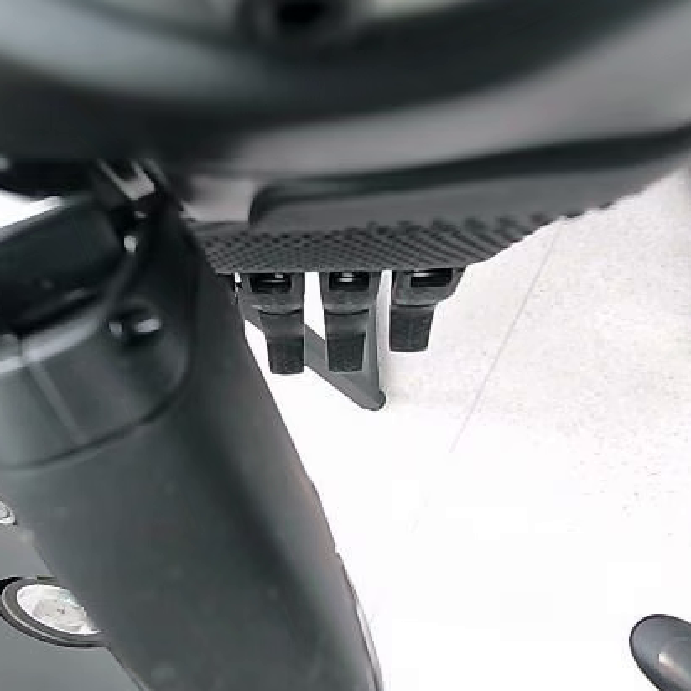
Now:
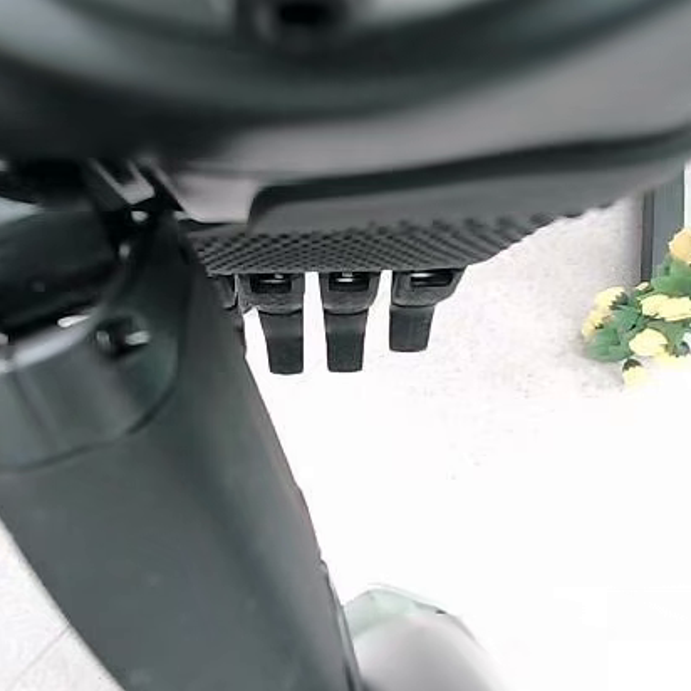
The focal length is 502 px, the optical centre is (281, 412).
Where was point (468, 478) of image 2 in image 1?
[652, 487]
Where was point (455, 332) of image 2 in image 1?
[580, 362]
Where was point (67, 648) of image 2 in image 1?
out of view
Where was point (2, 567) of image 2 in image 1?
hidden
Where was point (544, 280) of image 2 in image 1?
[647, 293]
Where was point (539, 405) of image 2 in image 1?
out of view
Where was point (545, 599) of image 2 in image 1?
out of view
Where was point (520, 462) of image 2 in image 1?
out of view
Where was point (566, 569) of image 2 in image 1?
out of view
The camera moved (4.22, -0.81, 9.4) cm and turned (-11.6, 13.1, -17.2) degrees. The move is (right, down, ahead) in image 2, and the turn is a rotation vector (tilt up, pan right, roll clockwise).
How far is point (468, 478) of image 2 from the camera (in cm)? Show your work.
Match in image 1: (652, 487)
Lens distortion: small
Without the rotation = (652, 487) rotated by (11.6, -13.1, 17.2) degrees = (474, 459)
Disparity in y = 459 - 478 = -19 px
Pixels from centre = 459 - 412 = 47 px
Depth = (focal length × move down - pixels from centre × move ahead) / disparity = (502 × (-0.81) - 47 × 9.4) / (-19) = (-406.62 - 441.8) / (-19) = -848.42 / (-19) = 44.7 cm
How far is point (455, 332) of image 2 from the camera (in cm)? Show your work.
Match in image 1: (580, 362)
Lens distortion: small
Without the rotation = (580, 362) rotated by (11.6, -13.1, 17.2) degrees = (463, 337)
Disparity in x = 463 - 455 = 8 px, too small to triangulate
Estimated depth ≈ 49.4 cm
